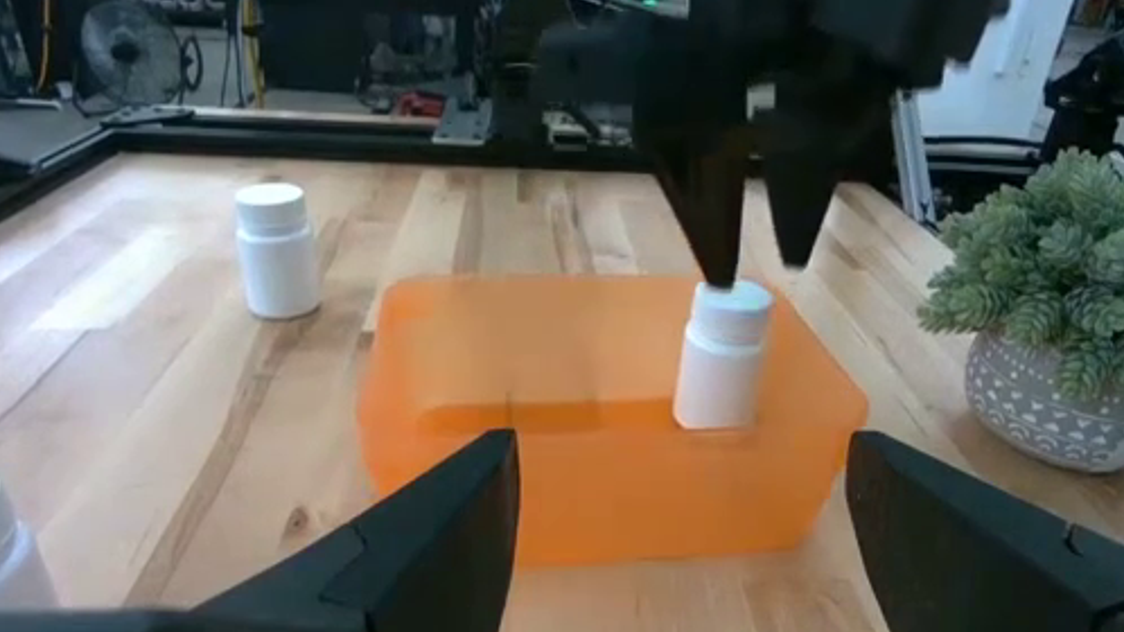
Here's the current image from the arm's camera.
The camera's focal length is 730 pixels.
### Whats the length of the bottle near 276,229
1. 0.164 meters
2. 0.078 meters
2

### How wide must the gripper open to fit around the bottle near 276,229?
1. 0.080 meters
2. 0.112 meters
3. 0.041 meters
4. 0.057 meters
3

